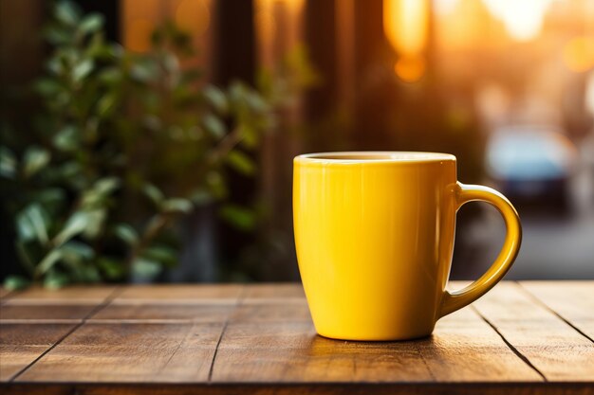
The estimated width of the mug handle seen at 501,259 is 39mm.
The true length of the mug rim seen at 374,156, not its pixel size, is 86mm.
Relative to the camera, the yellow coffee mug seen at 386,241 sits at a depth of 635mm.
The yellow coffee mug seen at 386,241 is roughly 112mm across.
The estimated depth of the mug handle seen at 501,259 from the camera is 657mm.
